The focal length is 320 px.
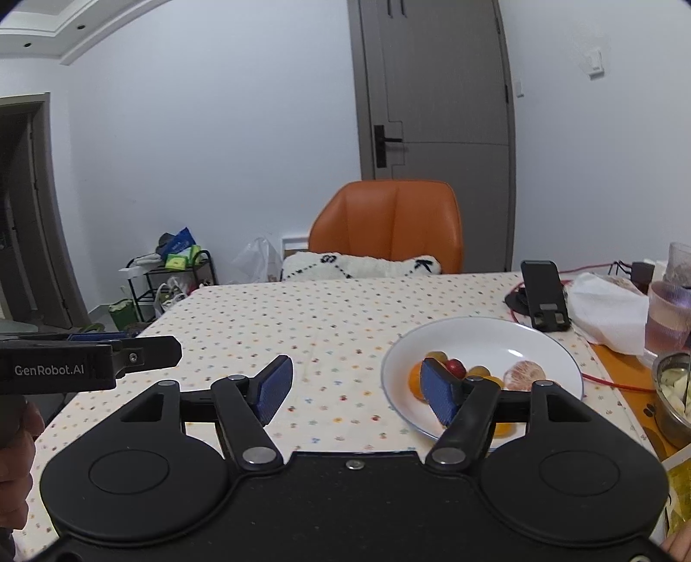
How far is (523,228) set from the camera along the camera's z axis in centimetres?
160.1

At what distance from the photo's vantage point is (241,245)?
1923 millimetres

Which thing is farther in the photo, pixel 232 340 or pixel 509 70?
pixel 509 70

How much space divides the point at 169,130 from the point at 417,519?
2.274 meters

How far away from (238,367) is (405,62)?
1.732 m

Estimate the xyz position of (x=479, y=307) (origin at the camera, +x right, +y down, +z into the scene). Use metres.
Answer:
(0.196, 0.033, 0.487)

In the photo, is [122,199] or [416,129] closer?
[416,129]

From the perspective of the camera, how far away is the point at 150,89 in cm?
153.8

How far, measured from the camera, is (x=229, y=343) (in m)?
0.445

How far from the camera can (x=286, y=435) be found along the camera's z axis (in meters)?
0.284

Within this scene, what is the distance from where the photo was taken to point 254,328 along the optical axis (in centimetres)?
48.5

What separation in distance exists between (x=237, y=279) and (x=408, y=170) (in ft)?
3.914

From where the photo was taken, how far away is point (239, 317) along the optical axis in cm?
52.3

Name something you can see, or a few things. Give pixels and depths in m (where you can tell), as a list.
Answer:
- white plate (519, 336): 0.346 m
- peeled citrus (523, 374): 0.295 m
- crumpled white tissue (609, 311): 0.330 m
- black phone holder (543, 293): 0.423 m
- ribbed glass (667, 316)

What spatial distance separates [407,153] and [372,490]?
5.850 ft

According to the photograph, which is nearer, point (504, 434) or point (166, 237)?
point (504, 434)

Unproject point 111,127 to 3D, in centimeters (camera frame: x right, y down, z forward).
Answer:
(-178.8, -116.5, 163.6)

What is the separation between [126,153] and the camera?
1.718 meters
